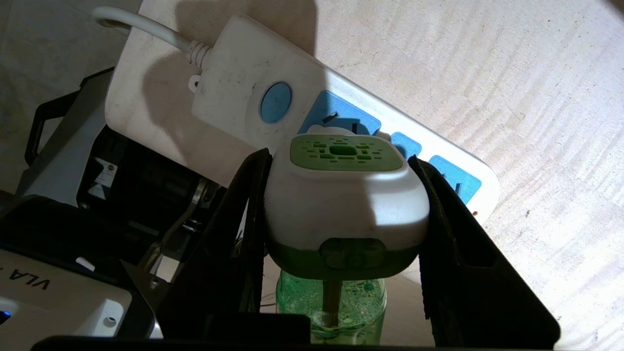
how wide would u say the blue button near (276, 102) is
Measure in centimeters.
The real width of the blue button near (276, 102) is roughly 1.4cm.

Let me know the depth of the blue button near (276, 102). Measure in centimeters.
The blue button near (276, 102) lies at roughly 16.2cm from the camera.

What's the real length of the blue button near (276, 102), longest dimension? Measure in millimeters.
The estimate for the length of the blue button near (276, 102) is 21mm.

